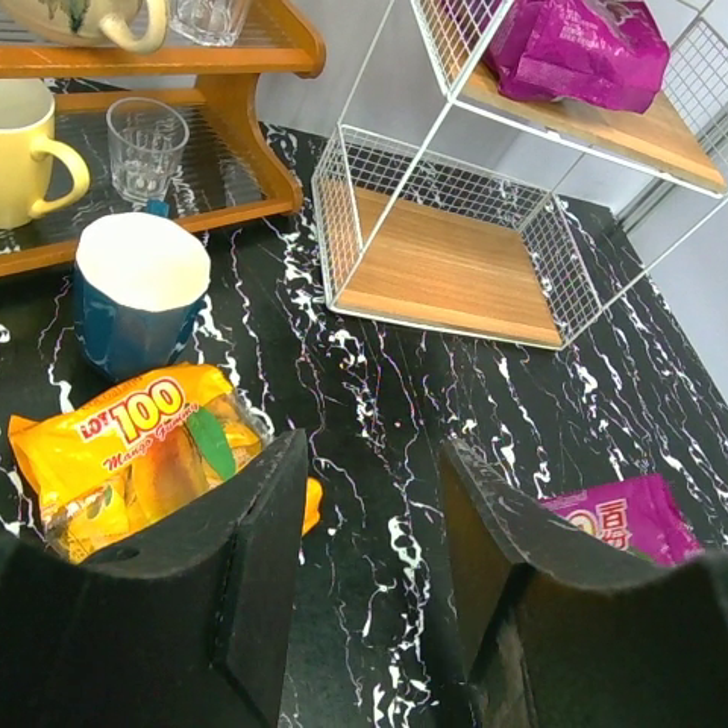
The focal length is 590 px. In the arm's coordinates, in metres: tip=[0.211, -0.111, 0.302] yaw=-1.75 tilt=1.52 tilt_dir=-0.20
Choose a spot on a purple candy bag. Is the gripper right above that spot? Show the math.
Purple candy bag: at (593, 52)
Where the gripper would land: (179, 661)
Offset right in the image ≈ 0.156 m
Offset up in the image ≈ 0.347 m
Image right, in the arm's axes = (cos(yaw), sin(yaw)) = (cos(-1.75), sin(-1.75)) = (-0.178, -0.984)
Image up, in the arm's axes = (-sin(yaw), cos(yaw)) = (0.984, -0.178)
Move = offset right × image right + offset up × image up = 0.156 × (-0.178, -0.984) + 0.347 × (0.984, -0.178) = (0.314, -0.215) m
Goal = tip + move = (0.211, -0.111) + (0.314, -0.215) = (0.525, -0.326) m
Distance to move = √(0.314² + (-0.215)²) = 0.381 m
Lined up (within 0.02 m)? 0.381 ≥ 0.02, so no
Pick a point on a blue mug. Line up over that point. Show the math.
Blue mug: at (143, 269)
Where the gripper would land: (179, 661)
Offset right in the image ≈ -0.085 m
Offset up in the image ≈ 0.203 m
Image right, in the arm's axes = (cos(yaw), sin(yaw)) = (cos(-1.75), sin(-1.75)) = (-0.178, -0.984)
Image up, in the arm's axes = (-sin(yaw), cos(yaw)) = (0.984, -0.178)
Move = offset right × image right + offset up × image up = -0.085 × (-0.178, -0.984) + 0.203 × (0.984, -0.178) = (0.215, 0.048) m
Goal = tip + move = (0.211, -0.111) + (0.215, 0.048) = (0.426, -0.063) m
Distance to move = √(0.215² + 0.048²) = 0.220 m
Lined up before the move (within 0.02 m)? 0.220 ≥ 0.02, so no
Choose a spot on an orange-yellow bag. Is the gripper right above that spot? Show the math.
Orange-yellow bag: at (116, 463)
Where the gripper would land: (179, 661)
Offset right in the image ≈ -0.068 m
Offset up in the image ≈ 0.100 m
Image right, in the arm's axes = (cos(yaw), sin(yaw)) = (cos(-1.75), sin(-1.75)) = (-0.178, -0.984)
Image up, in the arm's axes = (-sin(yaw), cos(yaw)) = (0.984, -0.178)
Move = offset right × image right + offset up × image up = -0.068 × (-0.178, -0.984) + 0.100 × (0.984, -0.178) = (0.111, 0.049) m
Goal = tip + move = (0.211, -0.111) + (0.111, 0.049) = (0.322, -0.062) m
Distance to move = √(0.111² + 0.049²) = 0.121 m
Lined up (within 0.02 m)? 0.121 ≥ 0.02, so no
